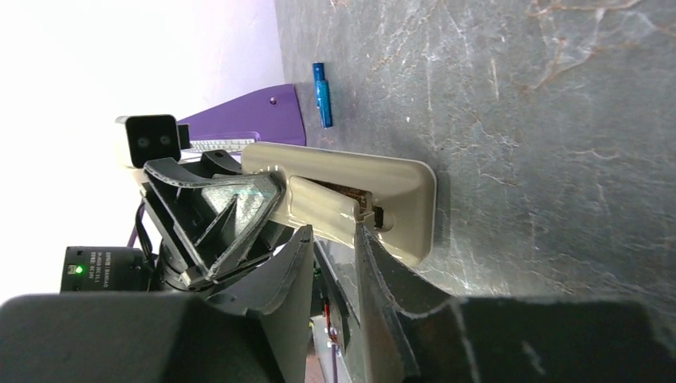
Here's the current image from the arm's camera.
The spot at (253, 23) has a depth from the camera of 65cm.
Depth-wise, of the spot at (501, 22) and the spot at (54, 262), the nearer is the spot at (501, 22).
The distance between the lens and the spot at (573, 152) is 9cm.
